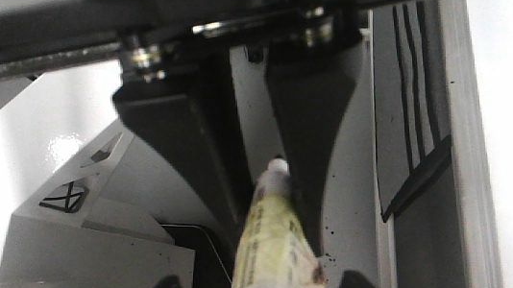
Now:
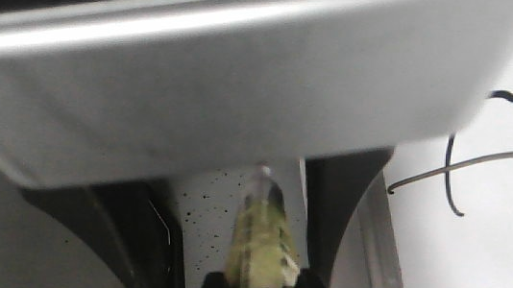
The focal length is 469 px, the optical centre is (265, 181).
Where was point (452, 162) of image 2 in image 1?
out of view
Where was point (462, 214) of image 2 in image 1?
out of view
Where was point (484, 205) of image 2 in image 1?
out of view
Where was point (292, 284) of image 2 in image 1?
on the gripper
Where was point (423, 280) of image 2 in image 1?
out of view
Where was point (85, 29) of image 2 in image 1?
out of view
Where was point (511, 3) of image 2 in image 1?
out of view
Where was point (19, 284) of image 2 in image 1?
out of view
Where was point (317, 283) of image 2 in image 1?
on the gripper
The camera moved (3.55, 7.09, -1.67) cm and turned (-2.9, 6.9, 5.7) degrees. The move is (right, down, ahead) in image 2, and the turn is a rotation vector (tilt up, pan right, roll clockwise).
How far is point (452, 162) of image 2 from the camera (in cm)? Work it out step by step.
In image 1: out of view, so can't triangulate
Depth by eye ≈ 26.1 cm
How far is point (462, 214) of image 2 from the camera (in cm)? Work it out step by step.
In image 1: out of view, so can't triangulate
Depth by eye ≈ 25.2 cm
